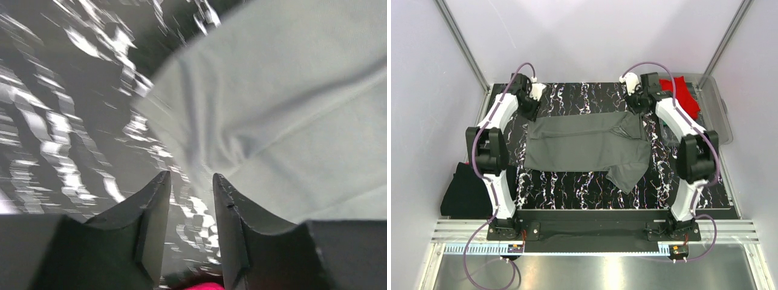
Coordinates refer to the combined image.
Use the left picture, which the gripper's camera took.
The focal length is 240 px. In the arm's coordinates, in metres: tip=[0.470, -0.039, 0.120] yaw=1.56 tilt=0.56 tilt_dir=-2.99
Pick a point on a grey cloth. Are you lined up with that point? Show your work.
Grey cloth: pixel (289, 90)
Where the gripper would land: (202, 134)
Gap right in the picture ≈ 0.082 m
Gap up in the picture ≈ 0.048 m
Picture right, in the arm's axes = (cos(yaw), sin(yaw)) = (cos(1.56), sin(1.56)) = (0.011, 1.000)
Picture up, in the arm's axes = (-sin(yaw), cos(yaw)) = (-1.000, 0.011)
Move = gap right * picture right + gap up * picture up = 0.082 * (0.011, 1.000) + 0.048 * (-1.000, 0.011) = (-0.047, 0.083) m
Goal = tip + move = (0.470, -0.039) + (-0.047, 0.083) = (0.423, 0.044) m
Distance to move = sqrt((-0.047)^2 + 0.083^2) = 0.095 m
Lined up (within 0.02 m)? 0.095 >= 0.02, so no
